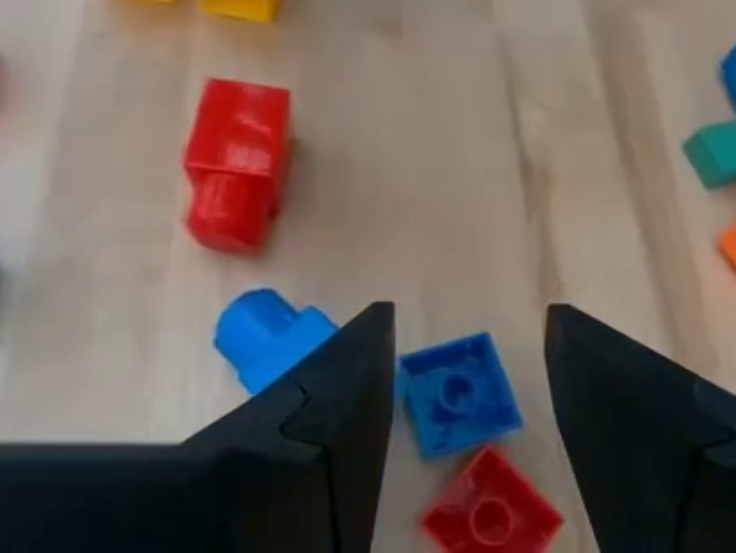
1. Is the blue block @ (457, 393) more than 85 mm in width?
no
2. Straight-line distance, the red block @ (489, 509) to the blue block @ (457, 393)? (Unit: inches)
approximately 1.4 in
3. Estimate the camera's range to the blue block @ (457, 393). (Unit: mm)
approximately 187 mm
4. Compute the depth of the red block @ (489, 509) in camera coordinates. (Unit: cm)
approximately 17.3 cm
